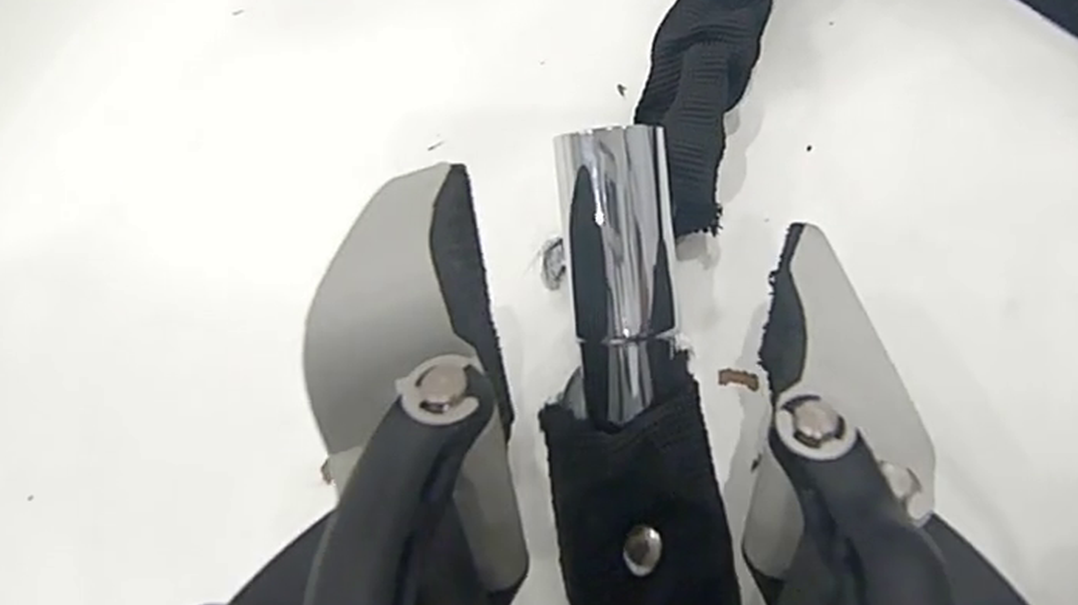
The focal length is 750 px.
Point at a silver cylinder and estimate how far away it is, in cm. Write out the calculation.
Pixel: (608, 168)
Endpoints: (606, 127), (639, 414)
Span in pixels = √((639 - 606)² + (414 - 127)²) = 289 px
Actual span ≈ 4.7 cm
Depth = focal length · actual span / span in pixels = 750 · 4.7 / 289 = 12.2 cm
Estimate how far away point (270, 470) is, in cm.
14.7
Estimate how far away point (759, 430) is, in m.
0.144
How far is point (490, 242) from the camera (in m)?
0.167
